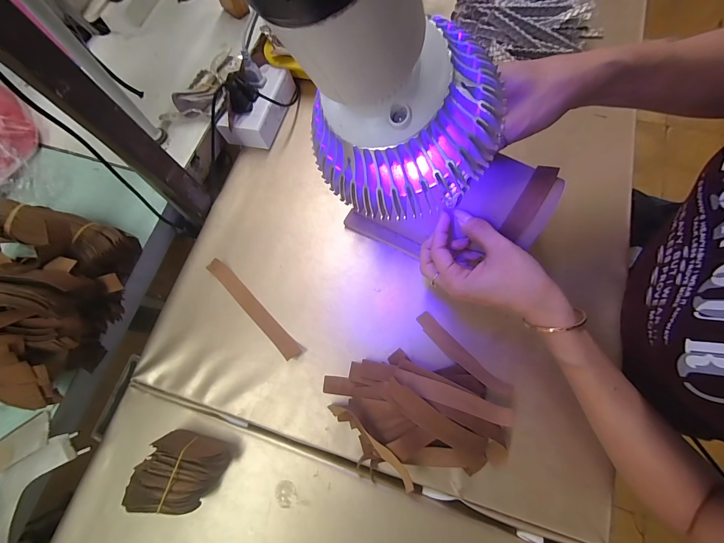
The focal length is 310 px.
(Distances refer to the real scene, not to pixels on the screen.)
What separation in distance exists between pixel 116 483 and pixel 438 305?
16.03 inches

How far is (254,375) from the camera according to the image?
354 mm

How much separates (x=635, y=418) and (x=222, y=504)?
39.7 centimetres

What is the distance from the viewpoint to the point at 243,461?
33.4 cm

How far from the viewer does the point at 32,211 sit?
1.182ft

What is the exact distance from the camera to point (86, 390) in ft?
1.117

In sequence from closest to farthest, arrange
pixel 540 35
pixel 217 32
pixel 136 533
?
pixel 136 533 → pixel 540 35 → pixel 217 32

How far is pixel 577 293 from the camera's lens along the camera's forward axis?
363 millimetres

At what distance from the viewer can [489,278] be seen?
0.270 metres

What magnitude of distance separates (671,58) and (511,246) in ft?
0.609

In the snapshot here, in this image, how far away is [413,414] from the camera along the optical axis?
0.303 m

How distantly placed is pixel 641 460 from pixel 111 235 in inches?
21.73

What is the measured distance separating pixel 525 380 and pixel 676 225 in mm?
196

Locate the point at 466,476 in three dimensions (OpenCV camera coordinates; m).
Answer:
(0.106, 0.207, 0.311)

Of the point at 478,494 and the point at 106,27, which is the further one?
the point at 106,27

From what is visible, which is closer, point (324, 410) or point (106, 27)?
point (324, 410)

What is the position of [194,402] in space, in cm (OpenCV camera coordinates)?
(-19.0, 15.0, 35.0)

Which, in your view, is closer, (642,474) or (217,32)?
(642,474)

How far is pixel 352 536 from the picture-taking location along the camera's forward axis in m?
0.313

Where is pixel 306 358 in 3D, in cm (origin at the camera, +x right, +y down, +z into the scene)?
(-6.4, 10.2, 35.9)

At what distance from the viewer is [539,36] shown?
0.429 m

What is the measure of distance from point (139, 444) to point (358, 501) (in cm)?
25.3

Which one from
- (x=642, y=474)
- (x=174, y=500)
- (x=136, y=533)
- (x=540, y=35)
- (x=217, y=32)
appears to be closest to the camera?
(x=642, y=474)
